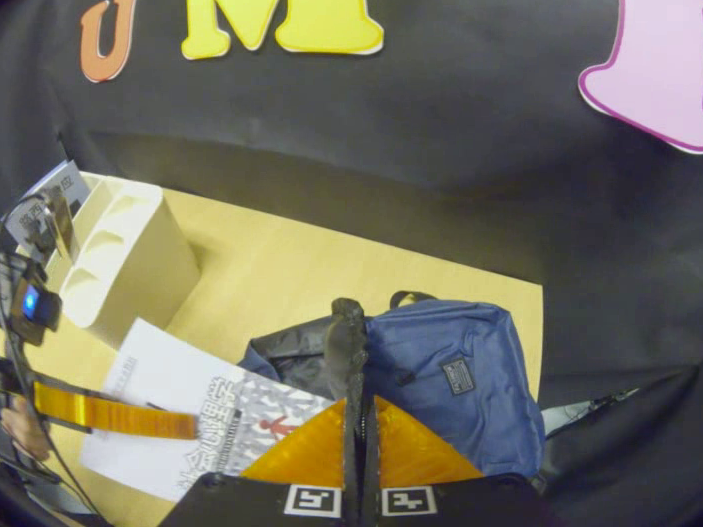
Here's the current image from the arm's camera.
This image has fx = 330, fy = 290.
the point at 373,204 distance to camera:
0.500 metres
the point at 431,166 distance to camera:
0.400 metres
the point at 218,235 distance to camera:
0.607 metres
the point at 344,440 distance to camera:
0.098 metres
